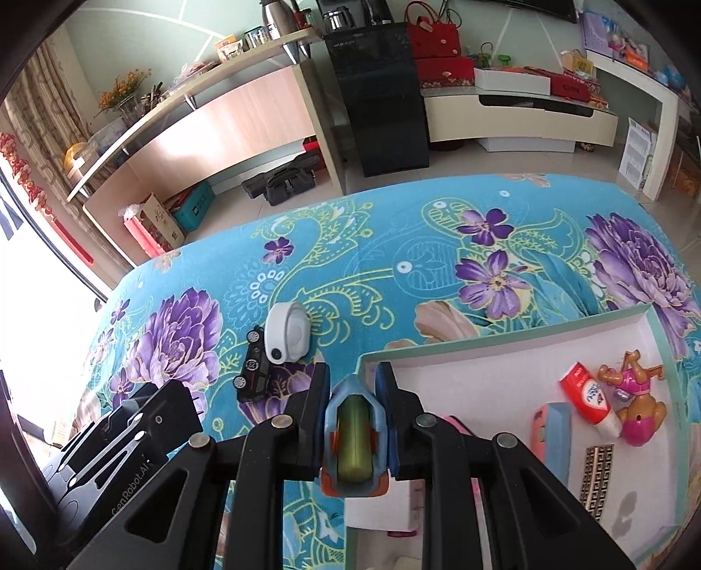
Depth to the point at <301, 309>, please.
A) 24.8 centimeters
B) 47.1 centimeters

A) 24.8 centimeters

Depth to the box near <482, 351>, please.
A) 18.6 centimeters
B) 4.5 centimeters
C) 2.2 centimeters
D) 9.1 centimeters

A) 18.6 centimeters

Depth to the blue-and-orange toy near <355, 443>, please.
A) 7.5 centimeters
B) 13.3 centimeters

A) 7.5 centimeters

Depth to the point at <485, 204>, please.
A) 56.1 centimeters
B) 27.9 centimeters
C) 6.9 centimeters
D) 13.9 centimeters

B) 27.9 centimeters

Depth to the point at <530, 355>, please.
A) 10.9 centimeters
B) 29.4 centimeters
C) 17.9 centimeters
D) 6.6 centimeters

C) 17.9 centimeters

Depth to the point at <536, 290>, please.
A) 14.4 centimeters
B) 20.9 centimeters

B) 20.9 centimeters

